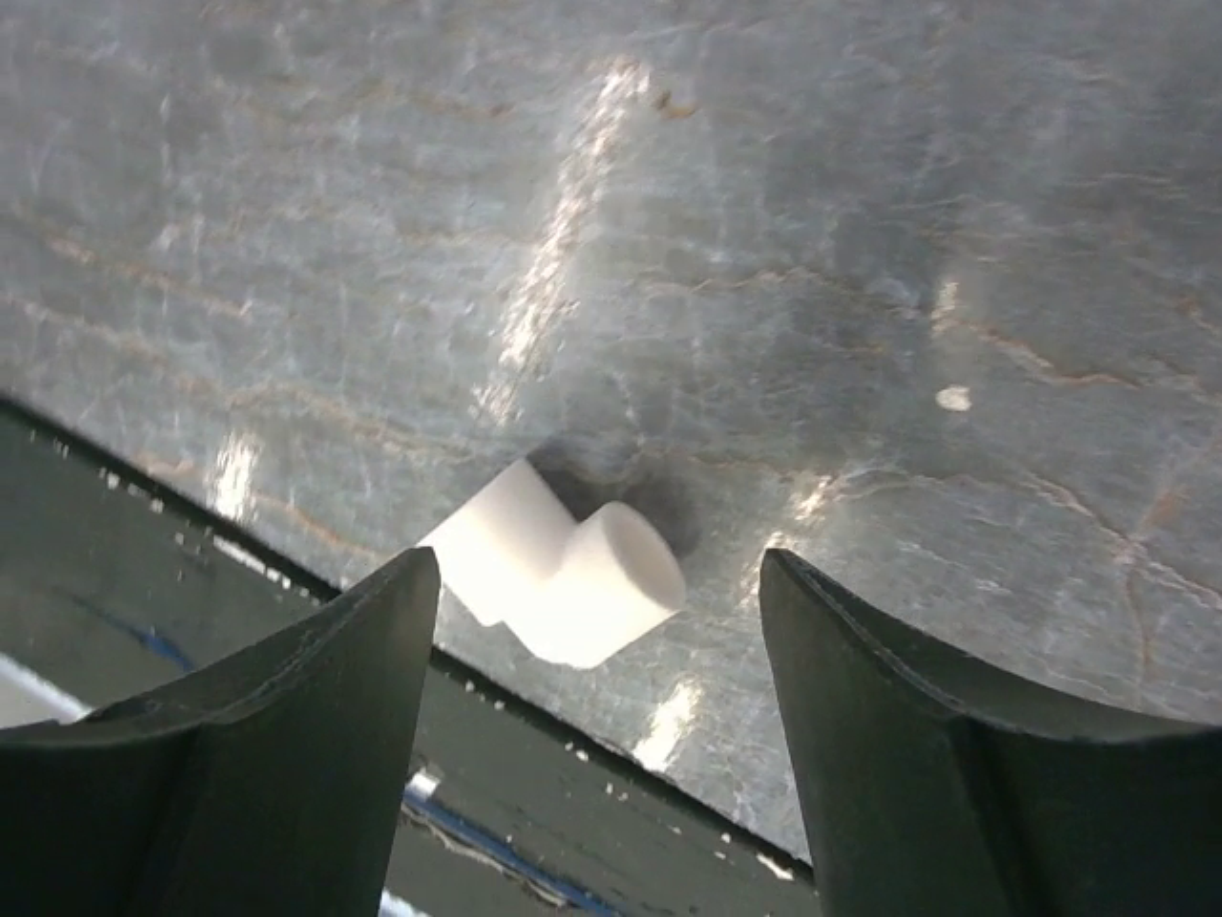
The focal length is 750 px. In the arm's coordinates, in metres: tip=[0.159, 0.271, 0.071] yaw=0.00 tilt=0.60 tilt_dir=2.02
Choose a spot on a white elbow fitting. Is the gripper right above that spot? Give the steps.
White elbow fitting: pixel (552, 566)
Spot straight below the gripper: (663, 467)
Error right in the image ≈ -0.022 m
Error up in the image ≈ -0.019 m
Image right, in the arm's axes = (cos(yaw), sin(yaw)) = (cos(0.00), sin(0.00)) = (1.000, 0.000)
Image up, in the arm's axes = (-sin(yaw), cos(yaw)) = (0.000, 1.000)
Move = error right × image right + error up × image up = -0.022 × (1.000, 0.000) + (-0.019) × (0.000, 1.000) = (-0.022, -0.019) m
Goal = tip + move = (0.159, 0.271) + (-0.022, -0.019) = (0.137, 0.252) m
Distance to move = √((-0.022)² + (-0.019)²) = 0.029 m
Lined up (within 0.02 m)? 0.029 ≥ 0.02, so no
